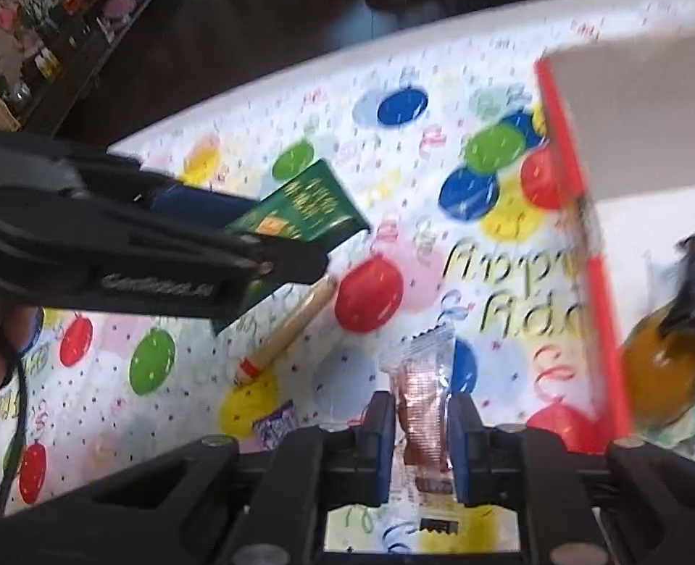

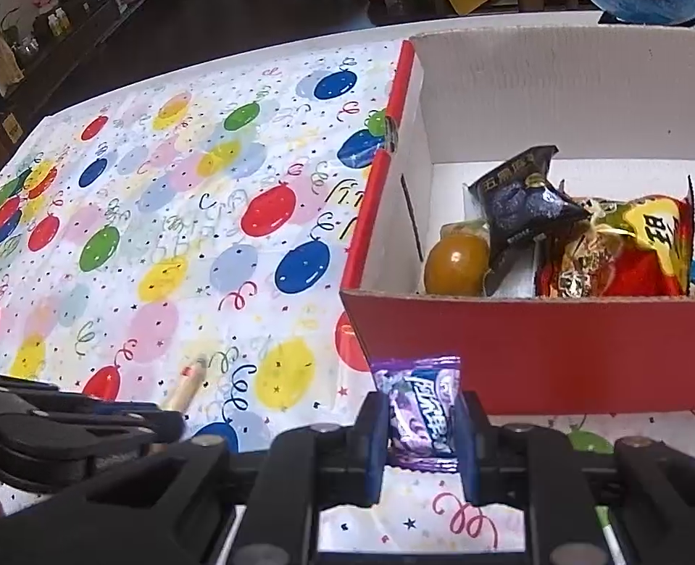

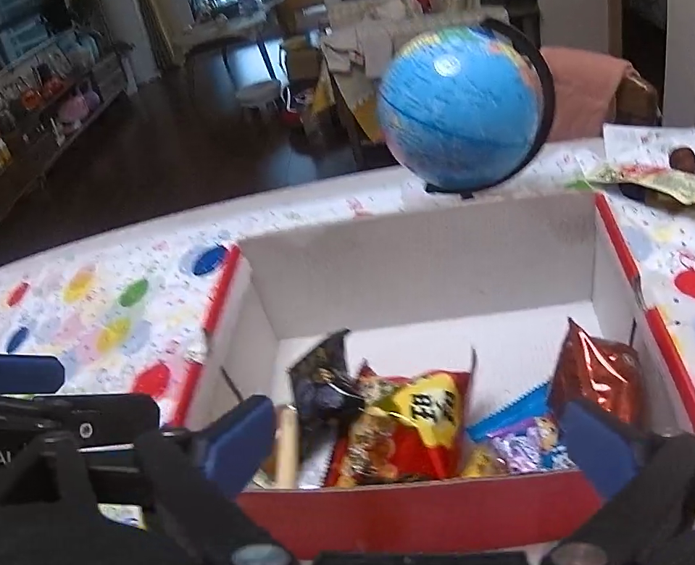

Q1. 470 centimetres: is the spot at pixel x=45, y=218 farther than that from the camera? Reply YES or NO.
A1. NO

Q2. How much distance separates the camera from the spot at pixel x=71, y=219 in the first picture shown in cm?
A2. It's roughly 14.2 centimetres from the lens.

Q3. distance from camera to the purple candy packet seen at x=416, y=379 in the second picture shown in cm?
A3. That's 14.6 centimetres.

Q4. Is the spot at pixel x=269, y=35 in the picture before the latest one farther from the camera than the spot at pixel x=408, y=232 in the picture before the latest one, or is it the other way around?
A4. The spot at pixel x=269, y=35 in the picture before the latest one is further.

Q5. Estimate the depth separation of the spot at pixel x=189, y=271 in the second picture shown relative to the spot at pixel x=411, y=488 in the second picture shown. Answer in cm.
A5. The spot at pixel x=189, y=271 in the second picture shown is farther by 14.1 centimetres.

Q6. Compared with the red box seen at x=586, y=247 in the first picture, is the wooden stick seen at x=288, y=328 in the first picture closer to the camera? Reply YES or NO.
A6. NO

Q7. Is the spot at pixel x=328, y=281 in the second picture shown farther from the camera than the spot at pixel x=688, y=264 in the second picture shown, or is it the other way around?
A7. The spot at pixel x=328, y=281 in the second picture shown.

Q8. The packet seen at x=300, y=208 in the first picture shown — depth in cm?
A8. Estimated at 23.6 centimetres.

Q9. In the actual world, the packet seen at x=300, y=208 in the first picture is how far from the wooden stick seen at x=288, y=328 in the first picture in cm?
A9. roughly 11.2 centimetres

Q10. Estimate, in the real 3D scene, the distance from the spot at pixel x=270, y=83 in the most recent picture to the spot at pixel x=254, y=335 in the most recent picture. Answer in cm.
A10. Straight line: 278.8 centimetres.

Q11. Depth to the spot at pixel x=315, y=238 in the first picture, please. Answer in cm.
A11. About 22.7 centimetres.

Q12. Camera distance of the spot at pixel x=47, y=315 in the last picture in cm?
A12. Its depth is about 60.9 centimetres.

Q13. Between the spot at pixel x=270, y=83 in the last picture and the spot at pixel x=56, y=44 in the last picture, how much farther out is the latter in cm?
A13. About 61.2 centimetres further away.

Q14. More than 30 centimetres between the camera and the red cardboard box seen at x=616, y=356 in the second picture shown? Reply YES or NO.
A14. NO

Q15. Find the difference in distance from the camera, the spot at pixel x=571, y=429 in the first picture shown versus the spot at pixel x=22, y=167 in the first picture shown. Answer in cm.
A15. Around 6.8 centimetres deeper.

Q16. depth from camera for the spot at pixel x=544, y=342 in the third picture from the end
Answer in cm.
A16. Roughly 26.3 centimetres from the viewpoint.

